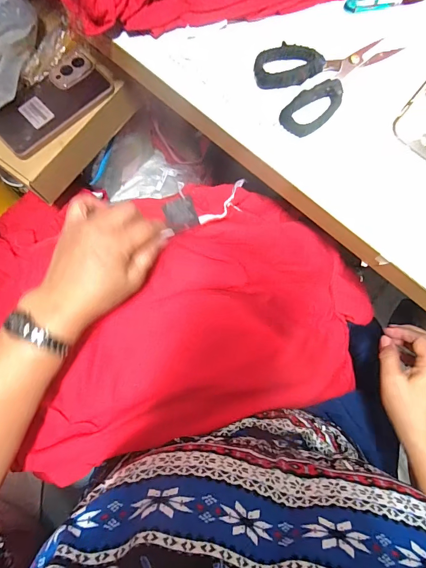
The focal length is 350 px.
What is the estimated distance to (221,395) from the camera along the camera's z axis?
366mm

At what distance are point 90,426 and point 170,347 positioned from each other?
0.371 feet

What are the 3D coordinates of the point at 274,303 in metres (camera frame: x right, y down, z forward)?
(0.080, 0.025, 0.452)

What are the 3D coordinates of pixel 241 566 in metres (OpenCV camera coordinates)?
(0.016, 0.160, 0.194)

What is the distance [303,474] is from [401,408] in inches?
7.28

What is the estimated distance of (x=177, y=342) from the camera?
38.5 cm

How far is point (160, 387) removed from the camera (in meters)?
0.366

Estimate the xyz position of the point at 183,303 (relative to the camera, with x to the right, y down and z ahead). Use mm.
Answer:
(-34, 23, 403)

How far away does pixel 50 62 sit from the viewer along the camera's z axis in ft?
1.571

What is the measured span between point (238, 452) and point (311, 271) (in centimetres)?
27.1

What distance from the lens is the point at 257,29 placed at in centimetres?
39.1

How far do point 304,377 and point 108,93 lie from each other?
0.467m

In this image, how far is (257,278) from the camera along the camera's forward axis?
1.448ft

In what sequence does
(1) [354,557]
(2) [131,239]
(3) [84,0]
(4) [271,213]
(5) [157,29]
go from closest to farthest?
(1) [354,557], (2) [131,239], (3) [84,0], (5) [157,29], (4) [271,213]

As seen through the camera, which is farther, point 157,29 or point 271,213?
point 271,213

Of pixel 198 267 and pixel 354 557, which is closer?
pixel 354 557

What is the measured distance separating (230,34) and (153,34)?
86 mm

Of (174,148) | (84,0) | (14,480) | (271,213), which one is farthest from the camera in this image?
(174,148)

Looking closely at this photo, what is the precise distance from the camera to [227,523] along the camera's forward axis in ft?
0.686

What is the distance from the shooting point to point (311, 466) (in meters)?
0.259

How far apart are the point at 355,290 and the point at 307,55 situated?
0.967ft

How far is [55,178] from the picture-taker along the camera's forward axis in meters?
0.501

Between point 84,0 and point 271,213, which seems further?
point 271,213
